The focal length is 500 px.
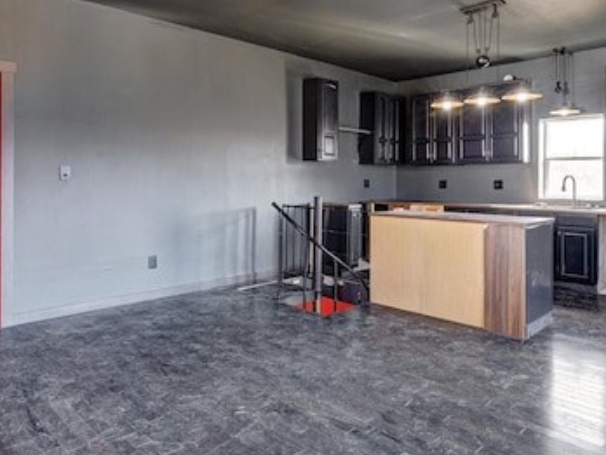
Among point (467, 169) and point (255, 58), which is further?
point (467, 169)

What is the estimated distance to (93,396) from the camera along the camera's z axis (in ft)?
10.0

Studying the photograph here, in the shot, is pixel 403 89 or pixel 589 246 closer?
pixel 589 246

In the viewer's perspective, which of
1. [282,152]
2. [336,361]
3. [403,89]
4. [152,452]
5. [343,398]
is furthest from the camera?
[403,89]

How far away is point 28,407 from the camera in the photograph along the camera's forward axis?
2.91m

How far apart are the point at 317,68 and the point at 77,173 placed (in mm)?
3570

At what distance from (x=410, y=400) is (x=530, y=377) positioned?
2.96 feet

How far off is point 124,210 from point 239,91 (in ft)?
6.44

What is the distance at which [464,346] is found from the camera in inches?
153

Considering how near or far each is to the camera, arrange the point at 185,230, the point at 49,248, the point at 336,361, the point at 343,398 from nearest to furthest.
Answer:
the point at 343,398
the point at 336,361
the point at 49,248
the point at 185,230

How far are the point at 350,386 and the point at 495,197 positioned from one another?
4752mm

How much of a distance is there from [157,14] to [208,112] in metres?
1.16

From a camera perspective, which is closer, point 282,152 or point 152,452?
point 152,452

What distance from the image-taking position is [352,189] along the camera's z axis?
7576mm

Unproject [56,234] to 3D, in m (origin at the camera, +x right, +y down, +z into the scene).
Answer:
(-2.20, 0.05, 4.52)

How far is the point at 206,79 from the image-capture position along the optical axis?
548cm

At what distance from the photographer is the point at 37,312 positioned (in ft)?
14.7

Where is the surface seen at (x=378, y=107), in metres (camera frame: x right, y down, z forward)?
(1.15, -1.84, 7.45)

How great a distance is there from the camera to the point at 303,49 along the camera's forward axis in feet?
20.1

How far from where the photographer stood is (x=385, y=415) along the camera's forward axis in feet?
9.21

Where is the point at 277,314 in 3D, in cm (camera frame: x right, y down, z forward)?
(-23, 79, 473)

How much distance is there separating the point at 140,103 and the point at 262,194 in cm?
189

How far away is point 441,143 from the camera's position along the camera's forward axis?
23.8 ft
